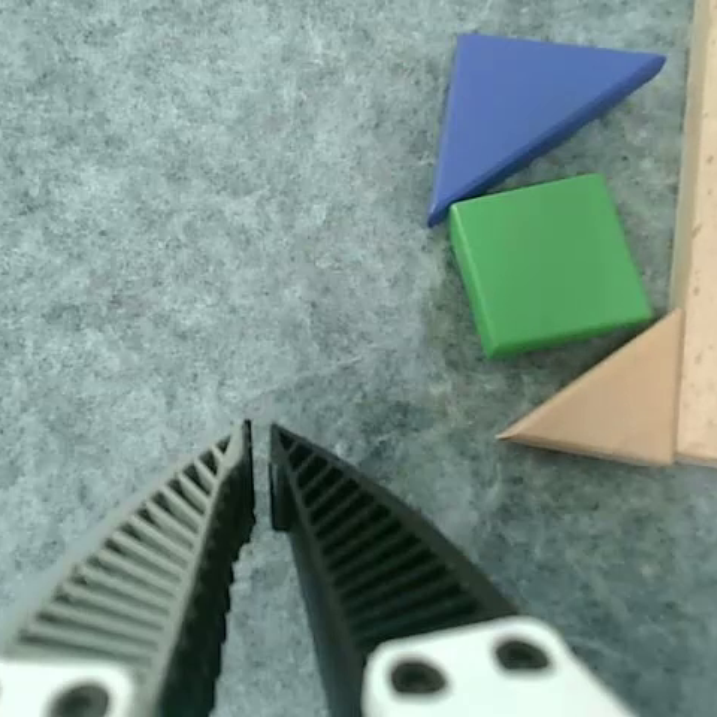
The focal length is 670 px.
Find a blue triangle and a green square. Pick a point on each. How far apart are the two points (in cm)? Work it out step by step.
Blue triangle: at (528, 97), depth ~ 15.5 cm
Green square: at (548, 262), depth ~ 14.6 cm
Gap across the image ~ 3.9 cm
Depth gap = 15.5 - 14.6 = 0.9 cm
Straight-line distance = sqrt(gap across the image**2 + depth gap**2) = sqrt(3.9**2 + 0.9**2) = 4.0 cm
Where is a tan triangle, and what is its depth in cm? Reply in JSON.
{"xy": [617, 411], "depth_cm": 13.9}
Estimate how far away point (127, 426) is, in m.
0.153
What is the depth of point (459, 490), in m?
0.146
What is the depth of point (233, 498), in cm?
11.1
